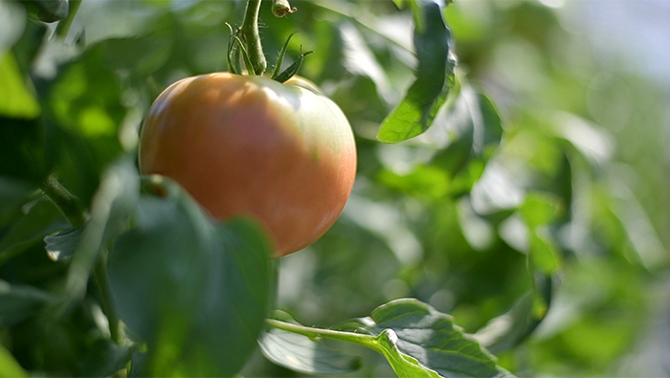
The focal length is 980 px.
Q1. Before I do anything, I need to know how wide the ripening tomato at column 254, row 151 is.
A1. Roughly 8.0 centimeters.

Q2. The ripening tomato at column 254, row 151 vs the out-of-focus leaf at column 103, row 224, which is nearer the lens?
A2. The out-of-focus leaf is in front.

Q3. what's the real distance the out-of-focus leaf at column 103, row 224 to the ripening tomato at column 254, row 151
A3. They're about 7.6 centimeters apart.

